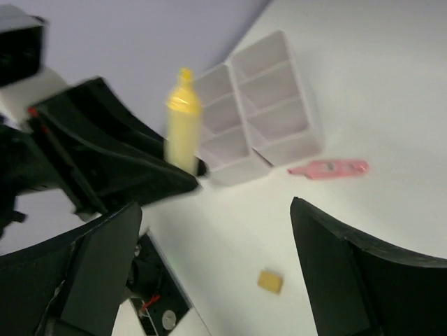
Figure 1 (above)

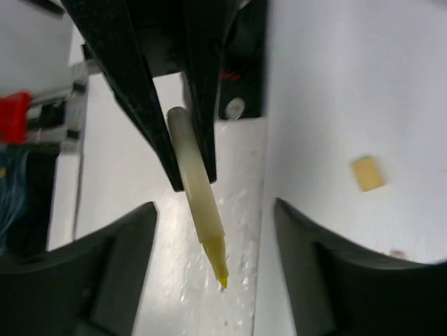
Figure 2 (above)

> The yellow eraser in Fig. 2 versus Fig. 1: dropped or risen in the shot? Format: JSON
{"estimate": "risen"}
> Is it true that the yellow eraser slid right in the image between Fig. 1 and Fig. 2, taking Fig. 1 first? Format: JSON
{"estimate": "yes"}
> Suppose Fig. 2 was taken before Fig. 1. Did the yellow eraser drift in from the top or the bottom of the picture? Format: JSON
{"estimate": "the top"}
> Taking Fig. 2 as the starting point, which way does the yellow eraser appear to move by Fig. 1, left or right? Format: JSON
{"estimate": "left"}
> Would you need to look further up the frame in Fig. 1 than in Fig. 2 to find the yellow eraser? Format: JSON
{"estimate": "no"}
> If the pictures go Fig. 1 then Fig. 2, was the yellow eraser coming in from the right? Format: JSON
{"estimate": "no"}
